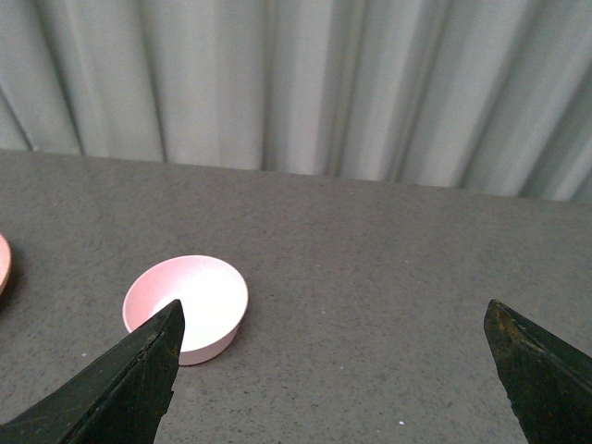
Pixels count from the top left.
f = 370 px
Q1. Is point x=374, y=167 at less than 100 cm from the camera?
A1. yep

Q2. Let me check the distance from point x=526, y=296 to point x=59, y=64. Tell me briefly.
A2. Best guess: 76.2 cm.

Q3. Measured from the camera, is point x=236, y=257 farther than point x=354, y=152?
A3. nope

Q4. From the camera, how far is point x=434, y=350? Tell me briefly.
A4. Maybe 40.3 cm.

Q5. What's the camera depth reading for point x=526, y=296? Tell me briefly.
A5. I'd say 47.9 cm.

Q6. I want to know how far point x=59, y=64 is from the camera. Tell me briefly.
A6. It's roughly 57.1 cm from the lens.

